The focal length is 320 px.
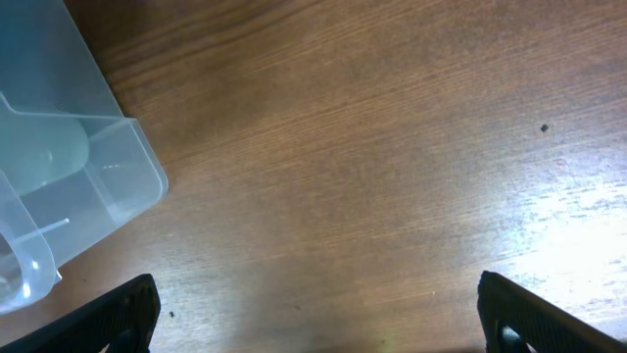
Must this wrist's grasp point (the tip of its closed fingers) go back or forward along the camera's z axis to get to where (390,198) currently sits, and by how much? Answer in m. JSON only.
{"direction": "forward", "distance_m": 0.154}

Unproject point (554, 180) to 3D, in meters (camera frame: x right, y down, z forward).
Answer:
(0.172, 0.004, 0.223)

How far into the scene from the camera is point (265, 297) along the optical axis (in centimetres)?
29.1

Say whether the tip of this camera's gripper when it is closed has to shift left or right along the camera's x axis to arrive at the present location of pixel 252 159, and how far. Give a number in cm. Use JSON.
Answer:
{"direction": "left", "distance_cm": 4.8}

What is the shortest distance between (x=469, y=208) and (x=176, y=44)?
0.26m

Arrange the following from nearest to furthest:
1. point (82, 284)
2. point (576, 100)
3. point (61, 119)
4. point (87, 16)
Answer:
point (576, 100), point (61, 119), point (87, 16), point (82, 284)

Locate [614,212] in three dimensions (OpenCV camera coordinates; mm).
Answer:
(213, 26, 221)

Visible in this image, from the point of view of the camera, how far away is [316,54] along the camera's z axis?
0.766ft

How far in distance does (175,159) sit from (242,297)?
14.0cm

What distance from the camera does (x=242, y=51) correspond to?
0.24 metres

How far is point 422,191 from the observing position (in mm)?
242

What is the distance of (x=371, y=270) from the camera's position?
0.27 metres

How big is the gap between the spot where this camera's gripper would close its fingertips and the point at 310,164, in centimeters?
16.5

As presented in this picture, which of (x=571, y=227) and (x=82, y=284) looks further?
(x=82, y=284)

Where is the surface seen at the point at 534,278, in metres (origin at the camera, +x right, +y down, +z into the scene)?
(0.172, 0.079, 0.242)

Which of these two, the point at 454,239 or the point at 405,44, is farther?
the point at 454,239

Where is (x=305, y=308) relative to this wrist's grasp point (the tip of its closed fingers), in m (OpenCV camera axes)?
(-0.005, 0.085, 0.191)

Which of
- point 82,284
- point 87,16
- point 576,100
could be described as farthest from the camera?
point 82,284

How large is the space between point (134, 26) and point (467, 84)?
0.853 feet

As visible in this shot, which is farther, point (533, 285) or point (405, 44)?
point (533, 285)

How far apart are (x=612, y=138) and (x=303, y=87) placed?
214mm

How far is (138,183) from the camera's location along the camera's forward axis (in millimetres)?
287

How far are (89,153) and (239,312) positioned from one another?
203 millimetres

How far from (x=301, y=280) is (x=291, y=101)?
0.15 metres

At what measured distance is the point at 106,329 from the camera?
2.87 inches

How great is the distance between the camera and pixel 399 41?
22.1 centimetres

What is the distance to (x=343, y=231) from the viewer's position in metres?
0.26
